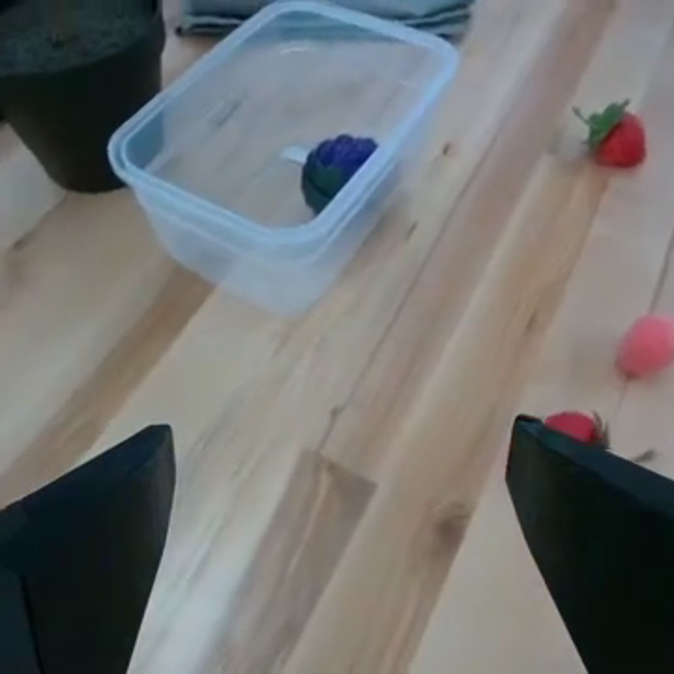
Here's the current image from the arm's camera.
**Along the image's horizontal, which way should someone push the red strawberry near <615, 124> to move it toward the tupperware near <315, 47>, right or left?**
Left

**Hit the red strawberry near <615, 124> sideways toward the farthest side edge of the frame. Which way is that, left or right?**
Left

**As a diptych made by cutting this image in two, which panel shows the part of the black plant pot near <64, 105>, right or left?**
Left

